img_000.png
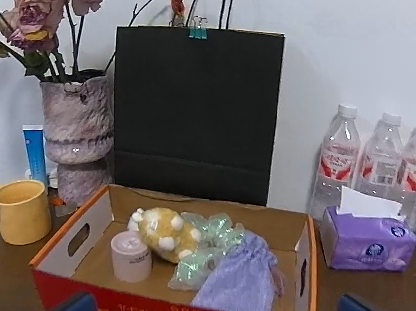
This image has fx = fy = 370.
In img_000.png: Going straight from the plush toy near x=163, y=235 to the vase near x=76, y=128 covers 0.268 meters.
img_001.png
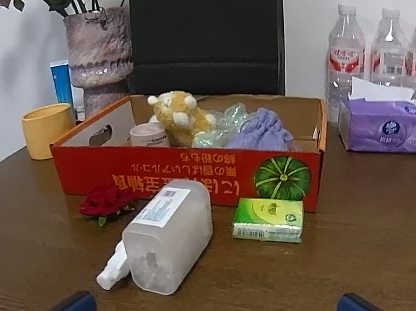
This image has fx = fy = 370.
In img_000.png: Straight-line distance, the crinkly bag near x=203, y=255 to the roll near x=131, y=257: 0.095 meters.
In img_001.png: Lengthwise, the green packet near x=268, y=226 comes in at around 0.067 meters.
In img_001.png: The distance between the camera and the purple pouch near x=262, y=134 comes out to 0.487 meters.
